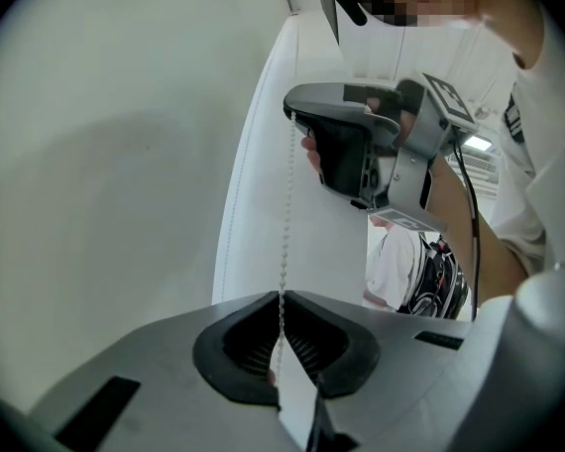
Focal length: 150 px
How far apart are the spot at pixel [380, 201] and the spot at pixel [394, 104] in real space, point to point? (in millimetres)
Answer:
approx. 89 millimeters
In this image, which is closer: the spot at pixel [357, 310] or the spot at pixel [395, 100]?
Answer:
the spot at pixel [357, 310]
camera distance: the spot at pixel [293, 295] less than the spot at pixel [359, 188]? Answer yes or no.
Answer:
yes
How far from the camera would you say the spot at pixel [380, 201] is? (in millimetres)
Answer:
approx. 121 millimeters
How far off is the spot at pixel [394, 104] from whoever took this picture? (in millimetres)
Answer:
approx. 90 millimeters
